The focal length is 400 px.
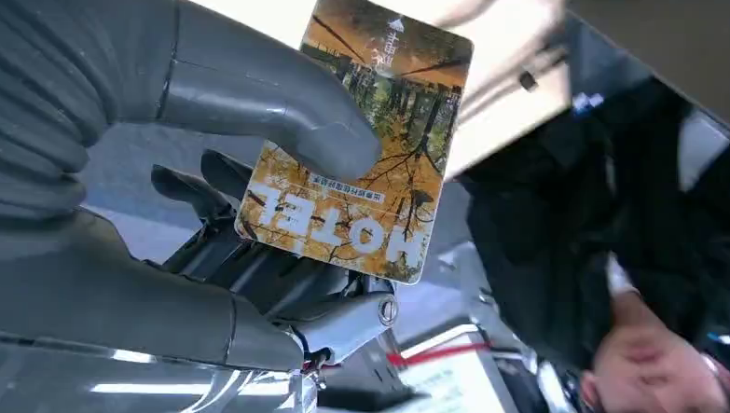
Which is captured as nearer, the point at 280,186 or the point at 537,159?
the point at 280,186

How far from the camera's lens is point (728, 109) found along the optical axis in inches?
9.96

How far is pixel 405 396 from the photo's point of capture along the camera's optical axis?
1.290 meters

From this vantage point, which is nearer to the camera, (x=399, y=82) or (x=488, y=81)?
(x=399, y=82)

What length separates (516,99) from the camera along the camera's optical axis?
0.520 metres

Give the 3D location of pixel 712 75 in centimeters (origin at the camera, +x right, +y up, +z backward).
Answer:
(23.2, 8.7, -26.9)

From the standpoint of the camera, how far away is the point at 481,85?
1.553 feet

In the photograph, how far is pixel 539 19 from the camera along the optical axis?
41.6cm

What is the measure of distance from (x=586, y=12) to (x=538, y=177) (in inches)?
15.48

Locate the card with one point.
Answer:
(405, 149)

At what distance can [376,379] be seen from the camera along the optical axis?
1.265 metres

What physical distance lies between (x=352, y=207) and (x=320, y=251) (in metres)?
0.016

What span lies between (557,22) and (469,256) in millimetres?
3157

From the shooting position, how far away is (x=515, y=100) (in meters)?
0.519

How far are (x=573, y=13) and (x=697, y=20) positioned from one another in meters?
0.106

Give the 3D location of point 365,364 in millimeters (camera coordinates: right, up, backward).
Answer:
(0, -510, -1292)

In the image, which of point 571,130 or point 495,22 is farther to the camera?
point 571,130

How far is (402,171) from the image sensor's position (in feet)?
0.396
